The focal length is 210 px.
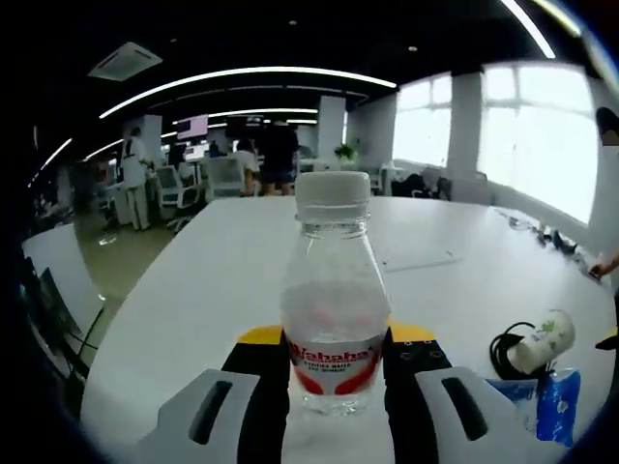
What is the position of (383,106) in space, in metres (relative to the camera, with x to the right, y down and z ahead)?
(1.289, -3.140, 4.079)

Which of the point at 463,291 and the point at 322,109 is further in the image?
the point at 322,109

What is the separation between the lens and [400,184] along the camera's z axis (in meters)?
2.493

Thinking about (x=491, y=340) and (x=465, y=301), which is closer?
(x=491, y=340)

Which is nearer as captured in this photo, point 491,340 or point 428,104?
point 491,340

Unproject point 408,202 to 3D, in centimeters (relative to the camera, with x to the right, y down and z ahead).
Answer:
(37.1, -16.5, 90.6)

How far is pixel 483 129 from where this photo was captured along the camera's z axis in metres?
1.847

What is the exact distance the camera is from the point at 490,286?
32.3cm

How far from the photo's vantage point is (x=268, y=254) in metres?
0.413

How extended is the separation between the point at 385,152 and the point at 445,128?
6.073 feet

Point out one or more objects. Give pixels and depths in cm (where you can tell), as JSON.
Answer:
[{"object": "flat sheet", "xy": [418, 259], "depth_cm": 42.5}, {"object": "clear water bottle", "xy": [334, 300]}, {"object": "cup", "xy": [542, 340]}, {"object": "white table", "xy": [193, 290], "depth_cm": 28.5}, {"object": "blue packet", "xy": [558, 404]}]

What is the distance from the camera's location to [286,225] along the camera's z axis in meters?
0.563

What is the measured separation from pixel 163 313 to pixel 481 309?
51.6 cm

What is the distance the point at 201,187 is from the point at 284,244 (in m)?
2.504

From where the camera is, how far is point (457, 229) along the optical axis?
2.039ft

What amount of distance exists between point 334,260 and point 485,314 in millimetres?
334

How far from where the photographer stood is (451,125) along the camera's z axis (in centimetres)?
236.4

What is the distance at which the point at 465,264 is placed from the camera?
0.407m
